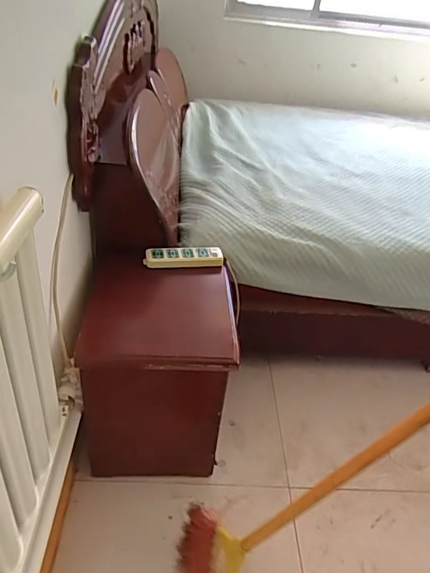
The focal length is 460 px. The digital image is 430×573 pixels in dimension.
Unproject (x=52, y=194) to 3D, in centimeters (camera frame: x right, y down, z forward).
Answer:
(-38.2, -21.5, 107.8)

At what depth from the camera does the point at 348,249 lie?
1437 mm

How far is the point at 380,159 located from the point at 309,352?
115.2 centimetres

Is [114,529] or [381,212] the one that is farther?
[381,212]

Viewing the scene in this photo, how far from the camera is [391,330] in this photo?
158.1cm

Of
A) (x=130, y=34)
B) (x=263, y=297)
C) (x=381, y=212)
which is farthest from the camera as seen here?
(x=130, y=34)

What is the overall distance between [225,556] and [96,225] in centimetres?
85.3

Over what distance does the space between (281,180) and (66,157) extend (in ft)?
3.176

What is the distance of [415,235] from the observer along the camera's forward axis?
1.581 meters

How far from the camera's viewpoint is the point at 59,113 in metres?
1.006

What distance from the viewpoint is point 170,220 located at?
152.2cm

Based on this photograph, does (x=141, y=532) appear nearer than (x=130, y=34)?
Yes

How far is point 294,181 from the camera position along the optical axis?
6.013ft

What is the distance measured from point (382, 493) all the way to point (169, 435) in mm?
638

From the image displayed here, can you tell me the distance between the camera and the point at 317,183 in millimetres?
1864

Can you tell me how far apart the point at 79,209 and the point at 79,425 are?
0.548 metres

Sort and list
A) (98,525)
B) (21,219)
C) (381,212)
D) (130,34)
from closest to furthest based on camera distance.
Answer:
(21,219) < (98,525) < (381,212) < (130,34)

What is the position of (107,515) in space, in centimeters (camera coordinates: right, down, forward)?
(-28.4, 60.3, 120.8)

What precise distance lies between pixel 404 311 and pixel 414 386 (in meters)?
0.266

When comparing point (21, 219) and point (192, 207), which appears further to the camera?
point (192, 207)

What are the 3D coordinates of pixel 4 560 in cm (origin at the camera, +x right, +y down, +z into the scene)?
(-32.6, 42.4, 71.0)

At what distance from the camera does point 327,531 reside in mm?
1220

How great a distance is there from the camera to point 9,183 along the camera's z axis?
98.2cm
